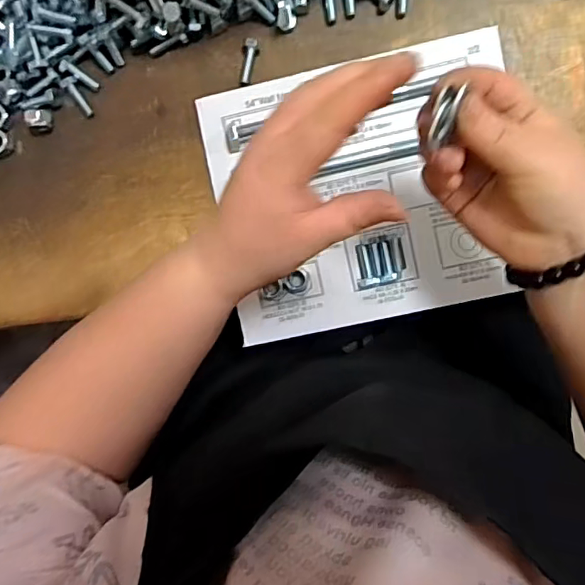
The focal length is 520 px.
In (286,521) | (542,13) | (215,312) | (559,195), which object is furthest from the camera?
(542,13)

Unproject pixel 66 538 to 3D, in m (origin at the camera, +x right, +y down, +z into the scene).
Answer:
(-0.102, 0.111, 0.237)

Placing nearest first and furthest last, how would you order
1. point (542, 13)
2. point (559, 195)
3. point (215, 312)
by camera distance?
1. point (559, 195)
2. point (215, 312)
3. point (542, 13)

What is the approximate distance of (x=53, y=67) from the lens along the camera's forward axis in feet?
1.289

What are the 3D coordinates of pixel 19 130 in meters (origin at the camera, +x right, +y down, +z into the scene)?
(-0.213, -0.126, 0.407)

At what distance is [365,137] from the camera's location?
1.270 feet

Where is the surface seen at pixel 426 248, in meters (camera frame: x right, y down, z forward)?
(0.099, -0.032, 0.386)

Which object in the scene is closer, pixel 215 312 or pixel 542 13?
pixel 215 312

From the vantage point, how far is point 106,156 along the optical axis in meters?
0.408

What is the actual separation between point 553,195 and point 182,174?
266 millimetres

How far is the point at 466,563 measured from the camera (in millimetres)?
201

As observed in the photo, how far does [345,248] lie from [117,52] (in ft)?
0.736

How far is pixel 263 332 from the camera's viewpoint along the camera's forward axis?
15.72 inches

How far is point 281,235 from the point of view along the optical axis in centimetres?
24.8

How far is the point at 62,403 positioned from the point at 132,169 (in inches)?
7.82

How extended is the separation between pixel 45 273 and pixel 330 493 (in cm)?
30.5

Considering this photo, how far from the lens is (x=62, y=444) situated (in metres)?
0.277

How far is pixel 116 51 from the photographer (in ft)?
1.271

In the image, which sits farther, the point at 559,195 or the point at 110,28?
the point at 110,28

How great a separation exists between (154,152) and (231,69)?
0.086 m

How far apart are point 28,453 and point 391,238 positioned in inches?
10.44

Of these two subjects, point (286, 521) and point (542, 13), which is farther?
point (542, 13)

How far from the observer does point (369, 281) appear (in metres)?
0.389
